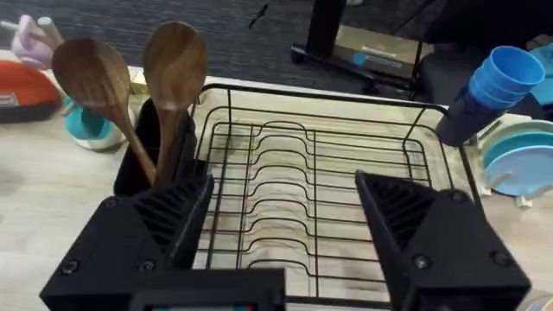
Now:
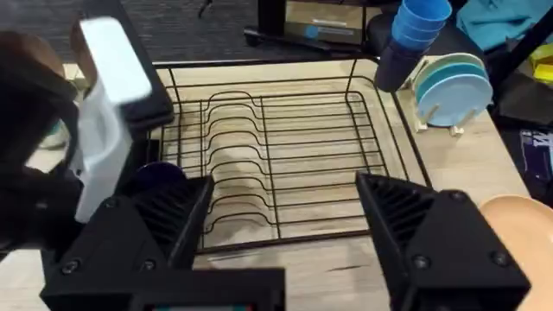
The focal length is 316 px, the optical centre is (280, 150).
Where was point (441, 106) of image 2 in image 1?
[514, 175]
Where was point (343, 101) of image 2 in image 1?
[400, 149]
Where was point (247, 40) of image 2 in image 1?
[292, 57]
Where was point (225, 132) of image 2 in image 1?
[275, 165]
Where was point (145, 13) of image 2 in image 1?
[198, 17]
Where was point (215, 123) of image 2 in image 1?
[265, 153]
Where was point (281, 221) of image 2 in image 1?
[321, 274]
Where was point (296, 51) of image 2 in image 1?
[340, 75]
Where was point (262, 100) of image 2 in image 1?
[315, 135]
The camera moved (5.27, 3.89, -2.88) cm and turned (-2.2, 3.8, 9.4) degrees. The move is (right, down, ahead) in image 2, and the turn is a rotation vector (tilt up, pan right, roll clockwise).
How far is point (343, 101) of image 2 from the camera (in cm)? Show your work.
In image 1: (400, 149)
Lens distortion: small
Corrected for the turn = (400, 149) rotated by (2.2, -3.8, -9.4) degrees = (374, 120)
Shift in x = 374 − 343 = 31 px
Pixels from centre = 374 − 280 = 94 px
Depth = (focal length × move right − pixels from centre × move ahead) / shift = (316 × 5.27 − 94 × (-2.88)) / 31 = (1665.32 − (-270.72)) / 31 = 1936.04 / 31 = 62.5 cm
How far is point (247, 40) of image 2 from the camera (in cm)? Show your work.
In image 1: (292, 57)
Lens distortion: small
Corrected for the turn = (292, 57) rotated by (2.2, -3.8, -9.4) degrees = (255, 45)
Shift in x = 255 − 247 = 8 px, too small to triangulate
Estimated depth ≈ 200.8 cm
